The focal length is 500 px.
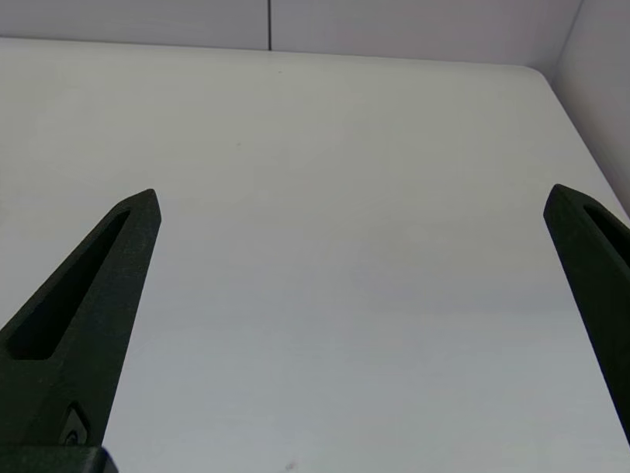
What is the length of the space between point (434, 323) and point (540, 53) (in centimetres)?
44.5

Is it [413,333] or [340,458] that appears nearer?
[340,458]

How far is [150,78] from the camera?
0.60m

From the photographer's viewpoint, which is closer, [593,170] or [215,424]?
[215,424]

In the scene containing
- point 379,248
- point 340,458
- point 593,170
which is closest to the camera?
point 340,458

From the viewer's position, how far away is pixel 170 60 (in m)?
0.64

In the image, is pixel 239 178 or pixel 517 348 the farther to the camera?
pixel 239 178

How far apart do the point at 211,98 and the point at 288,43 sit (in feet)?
0.43

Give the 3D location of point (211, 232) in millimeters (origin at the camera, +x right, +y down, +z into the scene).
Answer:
(-85, -3, 409)

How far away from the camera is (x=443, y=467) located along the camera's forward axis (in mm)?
278

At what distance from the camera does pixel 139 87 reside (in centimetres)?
58.7

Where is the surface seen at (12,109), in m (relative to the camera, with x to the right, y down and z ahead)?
(-0.336, -0.141, 0.541)

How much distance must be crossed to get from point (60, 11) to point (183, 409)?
54.8cm

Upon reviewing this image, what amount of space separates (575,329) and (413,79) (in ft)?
1.26

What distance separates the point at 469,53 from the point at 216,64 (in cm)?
32.3

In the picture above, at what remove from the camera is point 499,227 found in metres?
0.43

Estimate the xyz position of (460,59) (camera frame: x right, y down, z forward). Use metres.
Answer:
(0.184, -0.225, 0.632)

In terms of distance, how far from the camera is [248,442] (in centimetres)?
28.4

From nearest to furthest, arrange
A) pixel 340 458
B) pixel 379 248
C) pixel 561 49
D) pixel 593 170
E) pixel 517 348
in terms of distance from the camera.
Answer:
pixel 340 458
pixel 517 348
pixel 379 248
pixel 593 170
pixel 561 49

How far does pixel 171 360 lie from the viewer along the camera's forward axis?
0.32 meters

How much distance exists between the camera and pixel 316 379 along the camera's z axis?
12.37 inches

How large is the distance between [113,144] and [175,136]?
0.06 meters

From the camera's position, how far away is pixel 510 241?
0.41 meters
